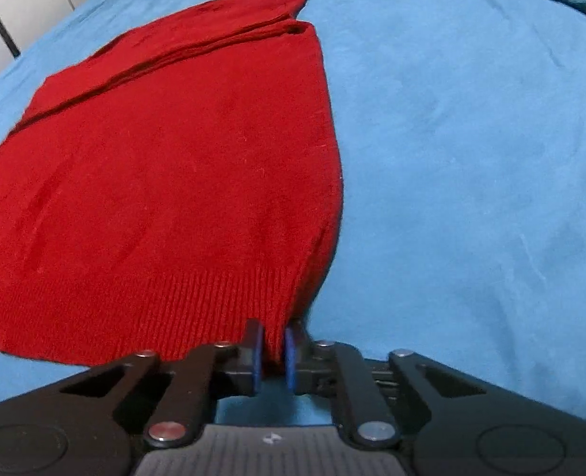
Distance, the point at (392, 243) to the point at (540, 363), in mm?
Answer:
97 millimetres
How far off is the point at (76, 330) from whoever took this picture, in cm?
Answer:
16.3 centimetres
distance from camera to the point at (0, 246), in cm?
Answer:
21.9 centimetres
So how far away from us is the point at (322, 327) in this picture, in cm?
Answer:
15.8 centimetres
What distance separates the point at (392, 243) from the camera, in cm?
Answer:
17.7 centimetres
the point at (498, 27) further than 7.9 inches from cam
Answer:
yes
